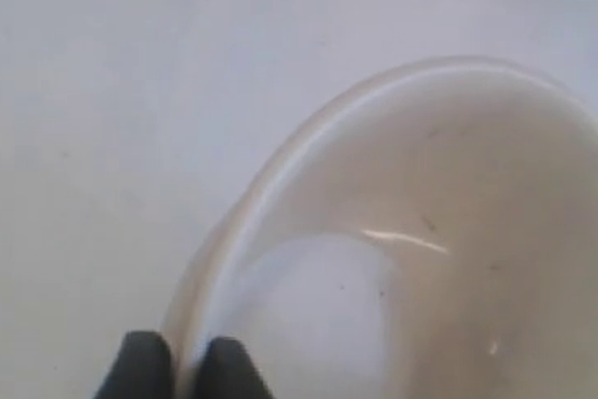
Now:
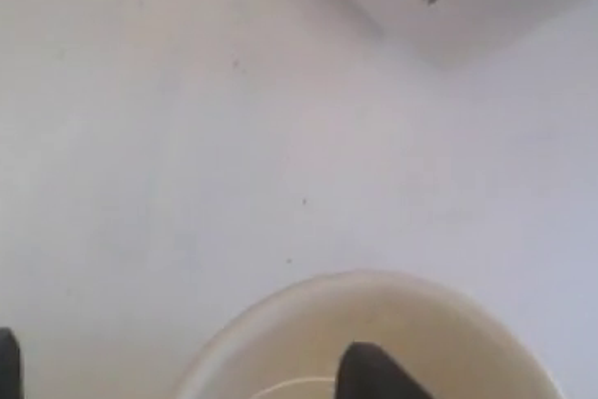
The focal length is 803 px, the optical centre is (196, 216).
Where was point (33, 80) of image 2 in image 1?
out of view
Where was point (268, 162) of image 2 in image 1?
[302, 37]
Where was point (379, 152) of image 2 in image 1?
[428, 45]
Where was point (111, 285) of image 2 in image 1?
[104, 156]
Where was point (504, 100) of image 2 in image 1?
[571, 6]
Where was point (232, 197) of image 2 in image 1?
[256, 72]
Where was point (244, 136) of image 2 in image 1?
[279, 1]
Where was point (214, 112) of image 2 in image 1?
out of view
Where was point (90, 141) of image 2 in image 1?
out of view
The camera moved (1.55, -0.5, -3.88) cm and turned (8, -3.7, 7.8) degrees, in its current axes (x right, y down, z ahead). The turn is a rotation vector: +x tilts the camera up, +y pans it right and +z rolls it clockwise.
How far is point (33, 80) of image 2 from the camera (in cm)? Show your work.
In image 1: out of view, so can't triangulate
Estimated depth: about 25.4 cm
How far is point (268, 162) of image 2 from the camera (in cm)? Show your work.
In image 1: (302, 37)
Lens distortion: small
Without the rotation = (302, 37) rotated by (-8, 3.7, -7.8) degrees = (335, 134)
Parallax in x = 335 - 268 = 67 px
Pixels from centre = 335 - 196 = 139 px
Depth = (focal length * move right - pixels from centre * move ahead) / parallax = (803 * 1.55 - 139 * (-3.88)) / 67 = (1244.65 - (-539.32)) / 67 = 1783.97 / 67 = 26.6 cm
